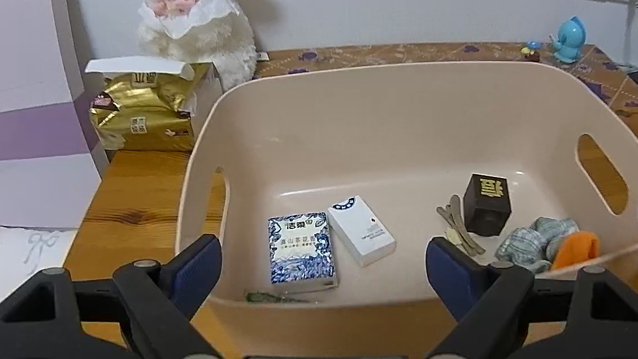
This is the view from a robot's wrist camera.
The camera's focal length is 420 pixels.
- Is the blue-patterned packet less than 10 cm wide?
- Yes
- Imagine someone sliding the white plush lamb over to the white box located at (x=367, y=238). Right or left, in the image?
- Right
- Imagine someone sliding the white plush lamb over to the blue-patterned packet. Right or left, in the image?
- Right
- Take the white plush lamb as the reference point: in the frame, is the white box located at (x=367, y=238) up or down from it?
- Down
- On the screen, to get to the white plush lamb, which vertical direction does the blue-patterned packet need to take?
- Up
